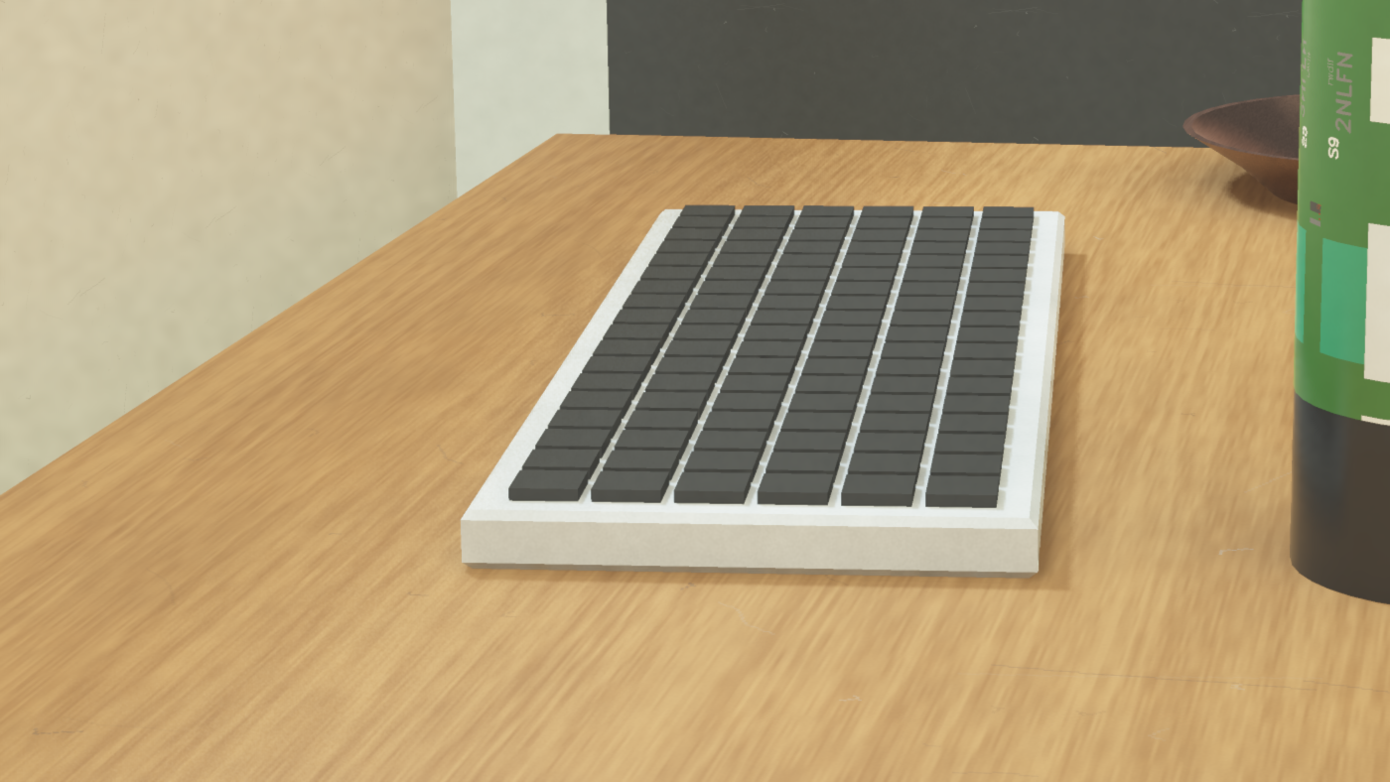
From the camera's viewpoint, the farther of pixel [102, 191] and the keyboard at [797, 402] is pixel [102, 191].
Taking depth into account, pixel [904, 543] and pixel [102, 191] are 35 centimetres apart.
The depth of pixel [904, 543] is 80 centimetres.
